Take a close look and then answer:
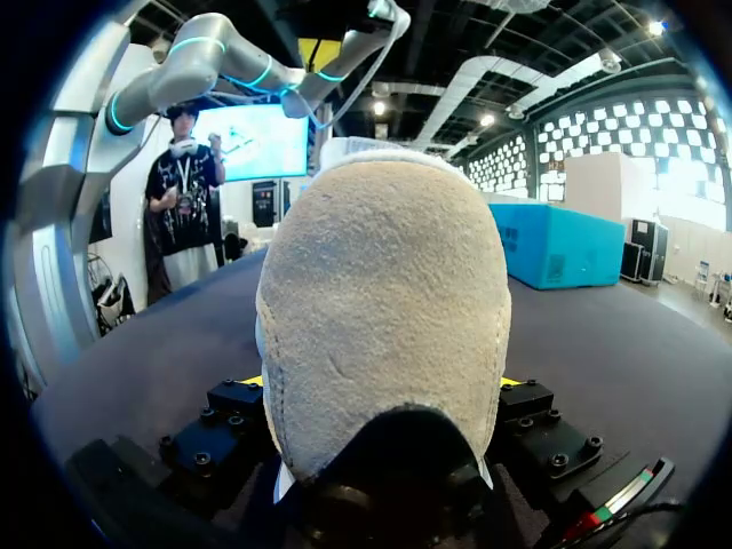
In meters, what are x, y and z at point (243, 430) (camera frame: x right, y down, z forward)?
(-0.042, 0.045, 0.053)

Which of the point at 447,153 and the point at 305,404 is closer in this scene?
the point at 305,404

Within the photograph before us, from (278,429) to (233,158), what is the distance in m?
2.031

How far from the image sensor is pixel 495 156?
233.75 inches

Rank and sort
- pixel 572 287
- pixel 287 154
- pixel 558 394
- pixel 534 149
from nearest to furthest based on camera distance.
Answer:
1. pixel 558 394
2. pixel 572 287
3. pixel 287 154
4. pixel 534 149

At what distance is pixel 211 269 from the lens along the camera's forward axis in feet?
3.985

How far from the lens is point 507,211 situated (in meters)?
0.420

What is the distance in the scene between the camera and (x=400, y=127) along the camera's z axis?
636.3cm

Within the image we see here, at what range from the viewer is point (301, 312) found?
0.172 ft

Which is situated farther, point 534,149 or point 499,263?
point 534,149

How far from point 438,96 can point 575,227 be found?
6.080 m

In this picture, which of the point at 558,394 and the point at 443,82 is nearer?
the point at 558,394

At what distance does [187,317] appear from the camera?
0.232 m

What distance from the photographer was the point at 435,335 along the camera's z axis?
0.051 m

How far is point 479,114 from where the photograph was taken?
4.860 metres

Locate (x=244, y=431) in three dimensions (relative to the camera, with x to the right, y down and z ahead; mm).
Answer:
(-41, 45, 53)

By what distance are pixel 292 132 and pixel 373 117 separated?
18.289 ft

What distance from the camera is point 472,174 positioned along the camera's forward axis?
6.724 metres

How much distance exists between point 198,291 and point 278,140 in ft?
5.542

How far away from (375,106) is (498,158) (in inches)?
150.31

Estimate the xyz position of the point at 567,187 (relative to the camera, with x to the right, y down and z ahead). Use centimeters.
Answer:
(443.2, -224.8, 414.7)

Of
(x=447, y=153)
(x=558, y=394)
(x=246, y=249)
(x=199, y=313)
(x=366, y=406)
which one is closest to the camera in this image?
(x=366, y=406)

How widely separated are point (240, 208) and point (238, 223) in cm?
56.8
